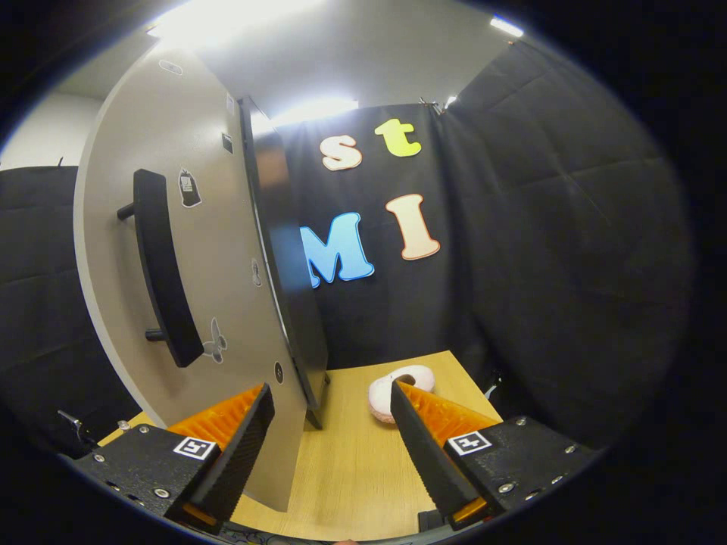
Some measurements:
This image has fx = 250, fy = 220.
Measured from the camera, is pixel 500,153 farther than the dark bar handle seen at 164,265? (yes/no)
yes
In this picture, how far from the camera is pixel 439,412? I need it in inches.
approximately 4.0 inches
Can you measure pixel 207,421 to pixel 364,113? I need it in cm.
approximately 144.2 centimetres
